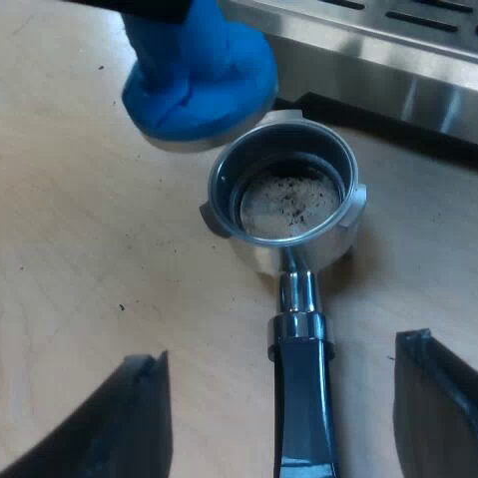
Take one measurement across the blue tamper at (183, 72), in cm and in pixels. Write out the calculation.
Real size: about 4.7 cm
Edges: (131, 72), (276, 72)
Apparent size = 276 - 131 = 145 px
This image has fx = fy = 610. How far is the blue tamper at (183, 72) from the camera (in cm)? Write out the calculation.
Depth = focal length * real size / apparent size = 610 * 4.7 / 145 = 19.8 cm
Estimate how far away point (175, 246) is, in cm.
31.1
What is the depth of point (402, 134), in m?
0.321
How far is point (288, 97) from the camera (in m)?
0.332
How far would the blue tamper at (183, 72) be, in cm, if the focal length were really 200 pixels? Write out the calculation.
Depth = focal length * real size / apparent size = 200 * 4.7 / 145 = 6.5 cm
